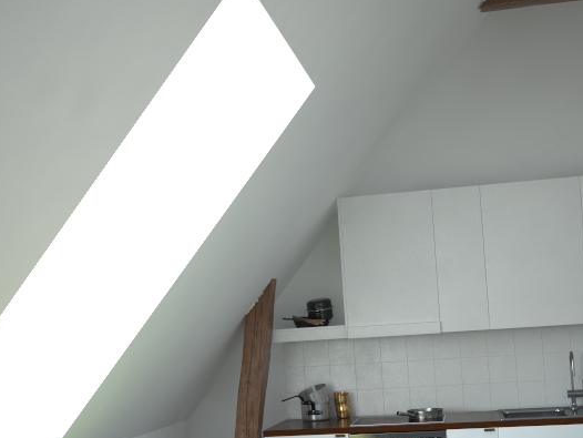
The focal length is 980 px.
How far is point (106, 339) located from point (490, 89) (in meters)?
3.46

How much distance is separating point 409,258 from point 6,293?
3.67 metres

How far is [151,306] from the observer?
14.6 ft

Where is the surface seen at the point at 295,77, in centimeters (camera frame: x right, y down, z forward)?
(2, -60, 423)

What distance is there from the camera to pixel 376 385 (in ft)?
21.9

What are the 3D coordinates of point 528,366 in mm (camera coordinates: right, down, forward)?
(1565, 976, 6502)

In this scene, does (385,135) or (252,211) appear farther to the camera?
(385,135)

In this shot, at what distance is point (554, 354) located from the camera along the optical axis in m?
6.48

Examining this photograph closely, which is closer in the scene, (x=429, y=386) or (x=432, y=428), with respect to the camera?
(x=432, y=428)

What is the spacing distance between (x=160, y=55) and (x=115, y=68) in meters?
0.22

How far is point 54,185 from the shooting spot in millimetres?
2809

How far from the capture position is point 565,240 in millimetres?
6103

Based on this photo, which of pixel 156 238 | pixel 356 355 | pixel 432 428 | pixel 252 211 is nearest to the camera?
pixel 156 238

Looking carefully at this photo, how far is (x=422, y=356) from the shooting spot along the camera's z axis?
663cm

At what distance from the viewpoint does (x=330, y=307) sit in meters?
6.56

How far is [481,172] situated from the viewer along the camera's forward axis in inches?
264

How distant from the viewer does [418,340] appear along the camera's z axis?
262 inches

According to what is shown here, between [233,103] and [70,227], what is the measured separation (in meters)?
0.95

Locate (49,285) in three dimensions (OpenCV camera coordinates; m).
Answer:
(-1.13, 0.31, 4.54)

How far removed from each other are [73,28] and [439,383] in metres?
4.74

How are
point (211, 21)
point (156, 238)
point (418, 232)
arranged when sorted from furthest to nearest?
point (418, 232) → point (156, 238) → point (211, 21)

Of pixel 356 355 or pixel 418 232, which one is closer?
pixel 418 232

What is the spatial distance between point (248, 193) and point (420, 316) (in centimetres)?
206
